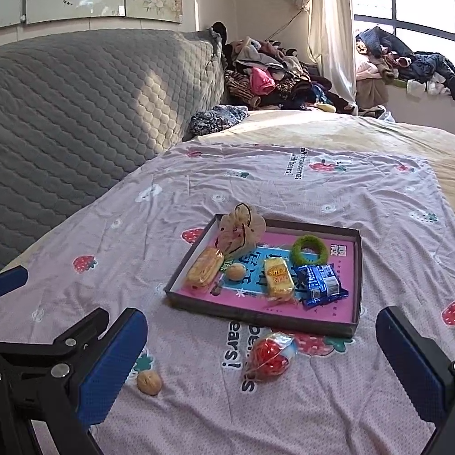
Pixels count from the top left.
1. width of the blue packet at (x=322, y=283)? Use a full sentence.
A gripper closing on the blue packet at (x=322, y=283) needs an opening of about 6.0cm.
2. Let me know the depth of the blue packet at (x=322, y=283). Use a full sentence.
The range from the camera to the blue packet at (x=322, y=283) is 41.8cm.
